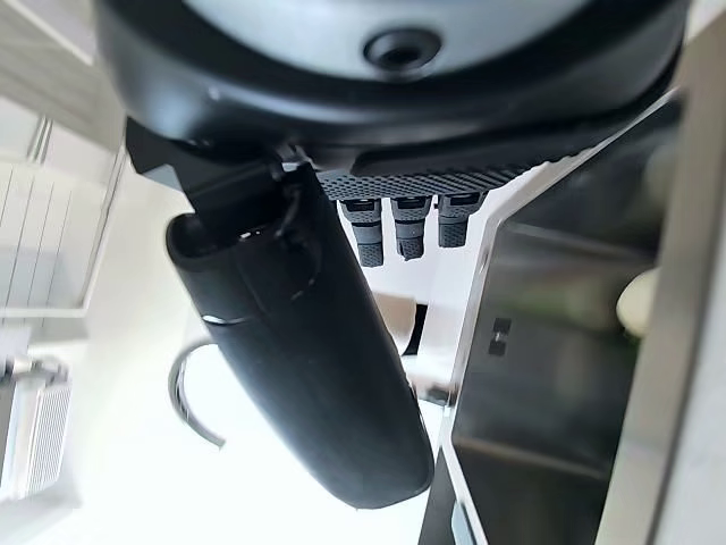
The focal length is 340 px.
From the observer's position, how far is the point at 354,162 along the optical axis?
0.062m

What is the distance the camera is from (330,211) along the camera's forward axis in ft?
0.216

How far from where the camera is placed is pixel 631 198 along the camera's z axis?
0.275 meters

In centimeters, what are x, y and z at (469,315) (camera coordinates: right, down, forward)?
(14.0, 4.0, 44.6)

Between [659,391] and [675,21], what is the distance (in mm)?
124

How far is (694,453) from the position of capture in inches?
4.09

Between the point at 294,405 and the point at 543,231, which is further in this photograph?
the point at 543,231

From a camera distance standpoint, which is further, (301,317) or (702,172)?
(702,172)

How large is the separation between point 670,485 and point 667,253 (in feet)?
0.266

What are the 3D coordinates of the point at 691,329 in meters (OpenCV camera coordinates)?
(0.110, 0.015, 0.114)

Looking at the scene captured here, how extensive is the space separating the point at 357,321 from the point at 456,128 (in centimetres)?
3.9

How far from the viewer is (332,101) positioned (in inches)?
1.95

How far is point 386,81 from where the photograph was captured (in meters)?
0.049

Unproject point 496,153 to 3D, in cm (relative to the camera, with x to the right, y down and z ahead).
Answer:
(2.3, -2.3, 5.9)

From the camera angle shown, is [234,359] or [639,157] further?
[639,157]

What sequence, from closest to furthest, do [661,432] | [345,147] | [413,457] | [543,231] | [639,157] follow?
[345,147] < [413,457] < [661,432] < [639,157] < [543,231]

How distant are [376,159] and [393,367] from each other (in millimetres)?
45

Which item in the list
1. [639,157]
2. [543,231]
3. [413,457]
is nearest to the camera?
[413,457]

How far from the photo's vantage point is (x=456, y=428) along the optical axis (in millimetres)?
428

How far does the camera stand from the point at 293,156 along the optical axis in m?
0.060

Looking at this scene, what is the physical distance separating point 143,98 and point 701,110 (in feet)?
0.592

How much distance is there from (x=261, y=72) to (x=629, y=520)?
6.94 inches

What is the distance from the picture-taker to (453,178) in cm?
7.8
